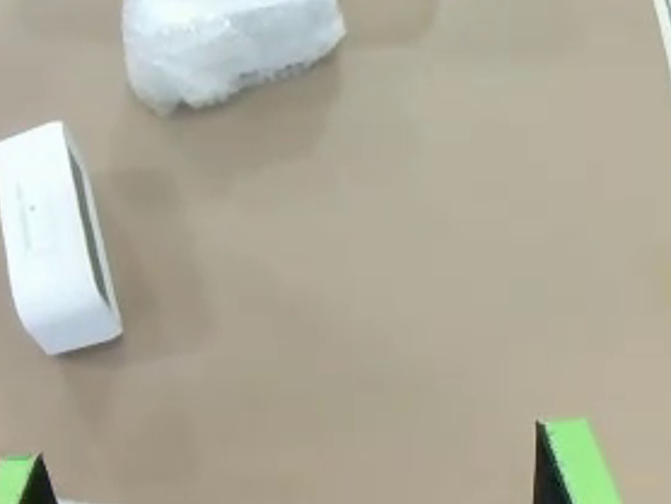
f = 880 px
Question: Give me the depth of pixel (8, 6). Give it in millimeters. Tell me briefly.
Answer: The estimated depth of pixel (8, 6) from the camera is 667 millimeters.

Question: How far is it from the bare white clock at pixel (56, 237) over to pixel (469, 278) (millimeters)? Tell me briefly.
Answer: The straight-line distance between the bare white clock at pixel (56, 237) and pixel (469, 278) is 255 millimeters.

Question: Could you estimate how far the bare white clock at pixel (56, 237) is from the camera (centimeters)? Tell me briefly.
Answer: The bare white clock at pixel (56, 237) has a depth from the camera of 48.4 centimeters.

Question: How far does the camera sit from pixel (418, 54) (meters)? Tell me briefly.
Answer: The distance between the lens and pixel (418, 54) is 0.640 meters.

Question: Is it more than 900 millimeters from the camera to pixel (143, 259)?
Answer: nope

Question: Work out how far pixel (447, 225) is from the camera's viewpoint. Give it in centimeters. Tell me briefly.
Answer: Looking through the camera, pixel (447, 225) is about 57.0 centimeters away.

